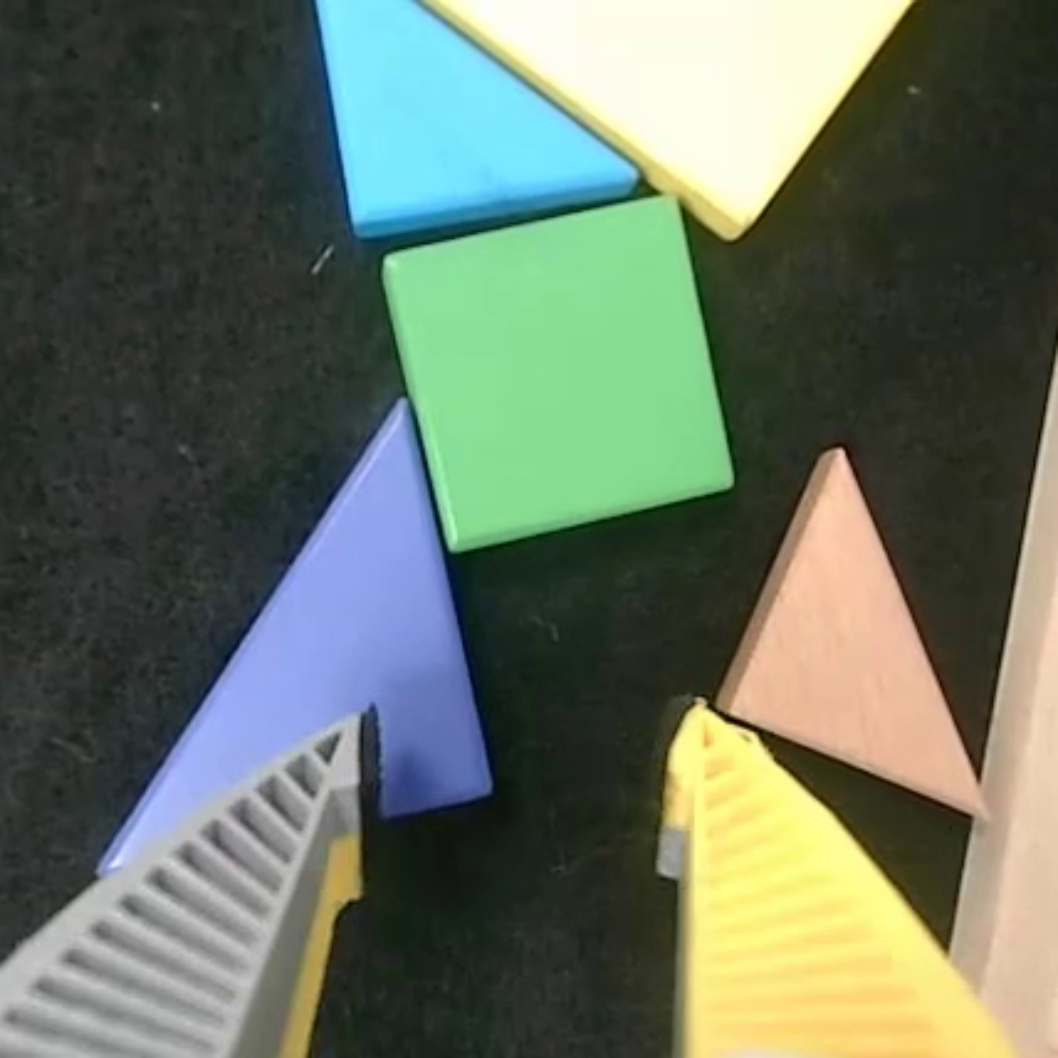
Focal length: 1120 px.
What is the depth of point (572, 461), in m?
0.132
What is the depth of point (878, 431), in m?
0.142
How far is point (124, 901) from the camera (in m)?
0.096
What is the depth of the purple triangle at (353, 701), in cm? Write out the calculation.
Real size ≈ 3.4 cm
Opposite edges: (248, 634), (491, 790)
Apparent size = √((491 - 248)² + (790 - 634)²) = 289 px
Distance = focal length · real size / apparent size = 1120 · 3.4 / 289 = 13.2 cm
